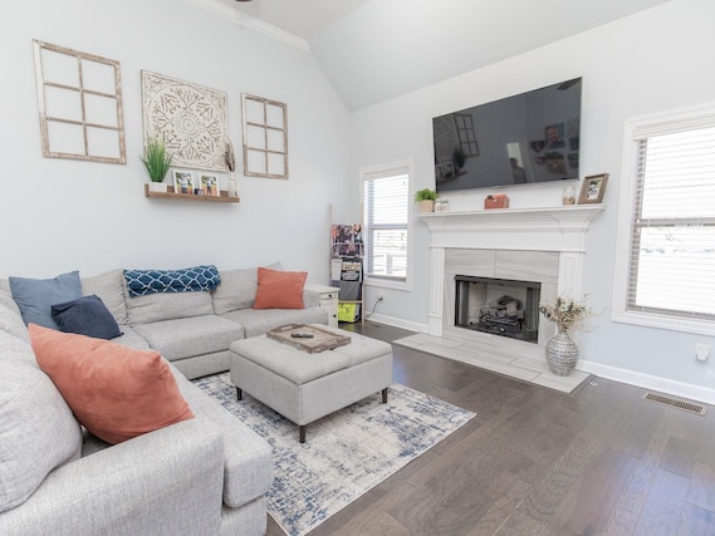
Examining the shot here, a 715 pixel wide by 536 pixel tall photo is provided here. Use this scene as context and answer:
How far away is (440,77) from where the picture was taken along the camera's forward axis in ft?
13.6

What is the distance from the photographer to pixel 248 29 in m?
4.00

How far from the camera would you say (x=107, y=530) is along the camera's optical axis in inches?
38.8

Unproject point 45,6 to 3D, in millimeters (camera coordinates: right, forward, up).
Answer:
(-2481, 2803, 2078)

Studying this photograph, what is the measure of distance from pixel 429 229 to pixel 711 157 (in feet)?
7.84

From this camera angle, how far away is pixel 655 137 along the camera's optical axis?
2916 mm

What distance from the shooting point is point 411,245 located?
4623 mm

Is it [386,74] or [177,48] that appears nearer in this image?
[177,48]

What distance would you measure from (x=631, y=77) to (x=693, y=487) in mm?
2836

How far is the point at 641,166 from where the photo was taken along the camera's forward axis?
2.99 m

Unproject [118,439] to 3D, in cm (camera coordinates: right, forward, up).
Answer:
(-81, 121, -58)

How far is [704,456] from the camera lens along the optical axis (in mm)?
2144

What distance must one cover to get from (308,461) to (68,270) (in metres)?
2.65

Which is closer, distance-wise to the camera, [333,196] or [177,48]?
[177,48]

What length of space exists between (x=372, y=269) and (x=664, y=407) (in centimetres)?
333

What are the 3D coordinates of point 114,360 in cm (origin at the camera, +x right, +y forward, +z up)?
(-76, 111, -29)

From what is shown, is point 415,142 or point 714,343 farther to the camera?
point 415,142

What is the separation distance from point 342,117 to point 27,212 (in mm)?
3725

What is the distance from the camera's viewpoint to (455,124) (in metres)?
3.95

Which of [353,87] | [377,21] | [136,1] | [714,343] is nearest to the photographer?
[714,343]

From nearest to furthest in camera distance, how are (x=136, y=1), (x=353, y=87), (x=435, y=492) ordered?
(x=435, y=492) → (x=136, y=1) → (x=353, y=87)

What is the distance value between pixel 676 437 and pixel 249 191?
13.6 ft

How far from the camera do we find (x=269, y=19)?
13.2 feet
